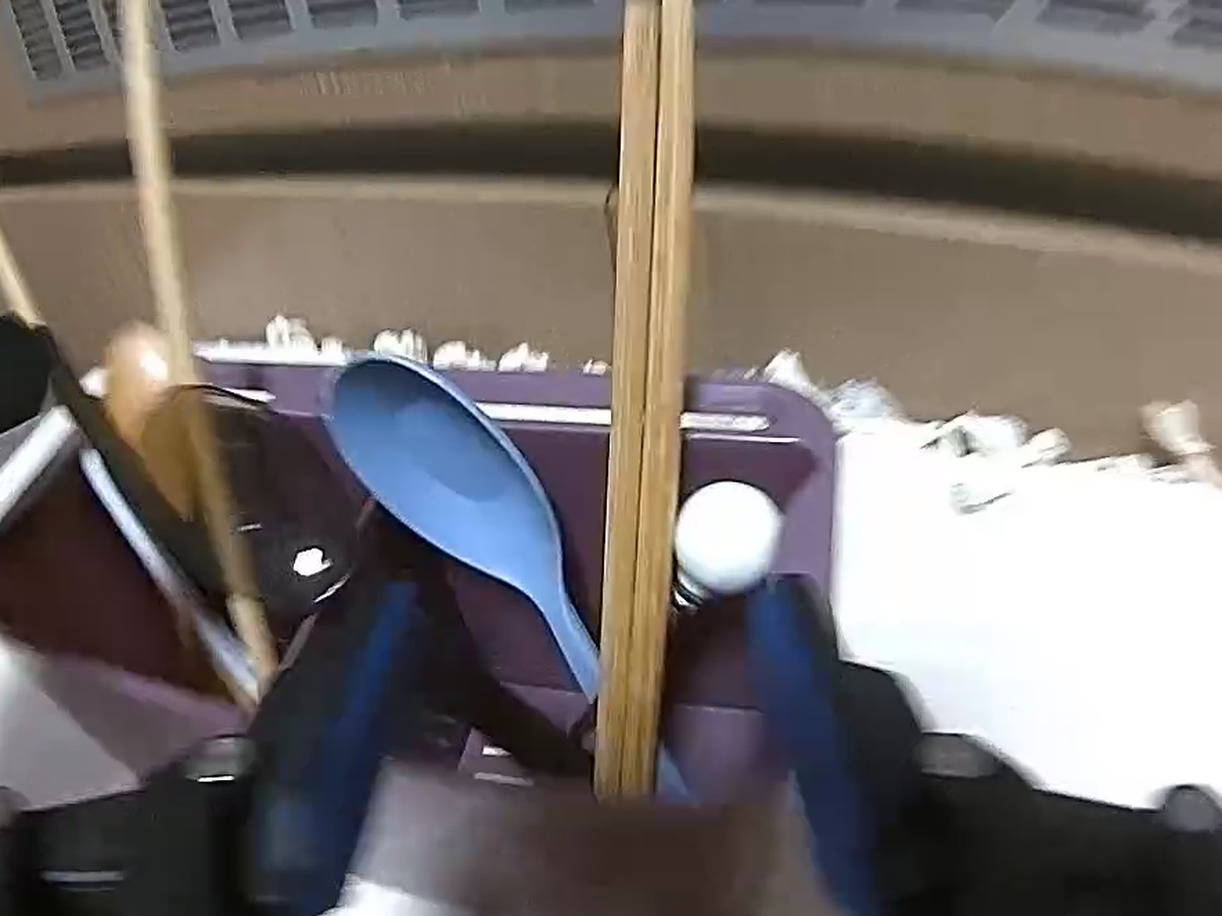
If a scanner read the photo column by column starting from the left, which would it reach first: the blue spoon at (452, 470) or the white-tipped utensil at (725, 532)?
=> The blue spoon.
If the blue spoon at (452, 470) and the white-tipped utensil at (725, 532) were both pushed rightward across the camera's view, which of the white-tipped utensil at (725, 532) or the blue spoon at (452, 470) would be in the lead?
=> The white-tipped utensil.
